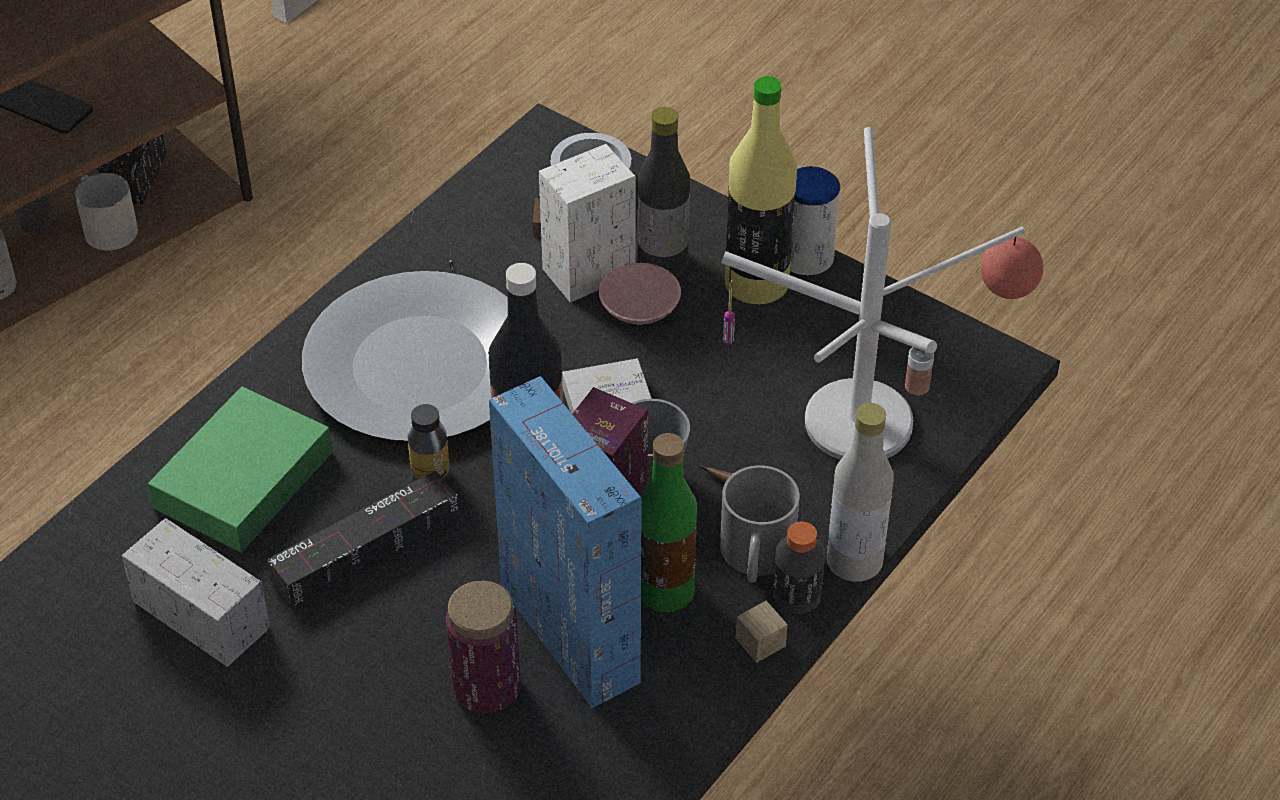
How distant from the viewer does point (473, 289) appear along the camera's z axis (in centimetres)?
274.3

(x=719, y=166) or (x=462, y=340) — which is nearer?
(x=462, y=340)

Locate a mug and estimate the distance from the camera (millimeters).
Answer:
[756, 518], 2529 millimeters

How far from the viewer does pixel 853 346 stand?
8.884 feet

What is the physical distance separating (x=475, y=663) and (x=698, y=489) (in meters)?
0.38

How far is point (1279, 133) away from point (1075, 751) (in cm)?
137.6

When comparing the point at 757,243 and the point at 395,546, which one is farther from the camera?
the point at 757,243

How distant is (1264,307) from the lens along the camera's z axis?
378.5 cm

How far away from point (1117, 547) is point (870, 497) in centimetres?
117.9

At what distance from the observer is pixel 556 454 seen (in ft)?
7.24

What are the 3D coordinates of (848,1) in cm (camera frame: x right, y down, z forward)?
(38.3, -73.2, 431.4)

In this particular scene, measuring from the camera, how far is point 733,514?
242.7 cm

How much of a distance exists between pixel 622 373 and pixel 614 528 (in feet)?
1.58

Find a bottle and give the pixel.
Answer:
(664, 198)

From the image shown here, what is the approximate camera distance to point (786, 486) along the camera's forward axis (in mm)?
2472

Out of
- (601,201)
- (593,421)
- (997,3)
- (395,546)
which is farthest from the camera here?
(997,3)

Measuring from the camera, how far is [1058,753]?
10.524 feet

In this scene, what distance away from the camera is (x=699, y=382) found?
2669 millimetres

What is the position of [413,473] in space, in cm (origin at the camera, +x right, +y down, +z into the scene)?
(-24.6, 8.0, 255.1)
